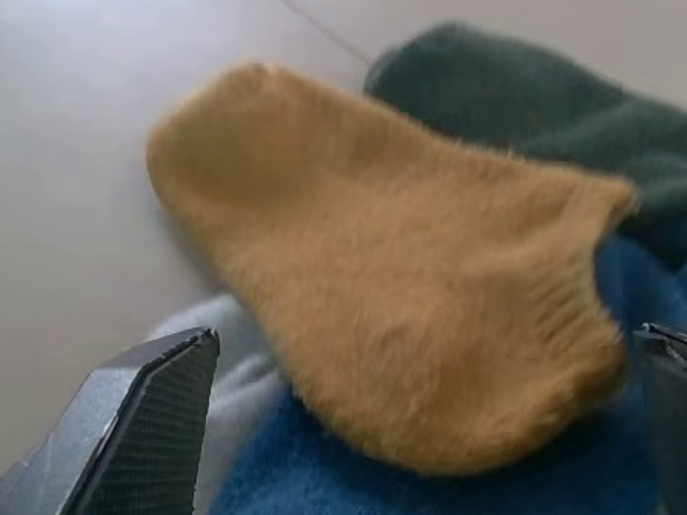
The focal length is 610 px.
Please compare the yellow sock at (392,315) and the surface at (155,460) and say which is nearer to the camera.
surface at (155,460)

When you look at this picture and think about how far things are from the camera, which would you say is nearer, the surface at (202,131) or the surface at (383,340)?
surface at (383,340)

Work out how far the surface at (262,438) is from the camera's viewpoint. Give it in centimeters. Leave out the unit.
11.1

